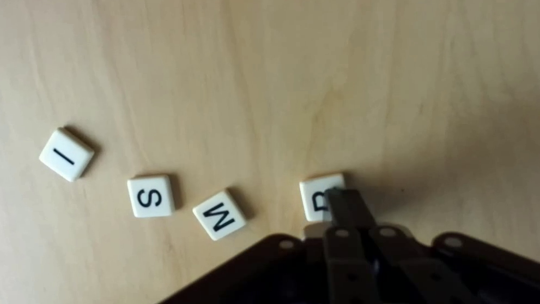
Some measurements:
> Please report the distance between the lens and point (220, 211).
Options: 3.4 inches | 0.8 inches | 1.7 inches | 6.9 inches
6.9 inches
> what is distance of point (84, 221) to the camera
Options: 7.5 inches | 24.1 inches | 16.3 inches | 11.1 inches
7.5 inches
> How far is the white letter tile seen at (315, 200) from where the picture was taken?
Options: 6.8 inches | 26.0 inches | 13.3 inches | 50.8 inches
6.8 inches
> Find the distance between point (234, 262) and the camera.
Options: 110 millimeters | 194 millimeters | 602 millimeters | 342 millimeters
110 millimeters
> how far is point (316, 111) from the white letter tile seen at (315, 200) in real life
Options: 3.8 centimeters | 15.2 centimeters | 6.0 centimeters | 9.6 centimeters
3.8 centimeters
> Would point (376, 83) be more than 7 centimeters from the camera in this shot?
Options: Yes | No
Yes
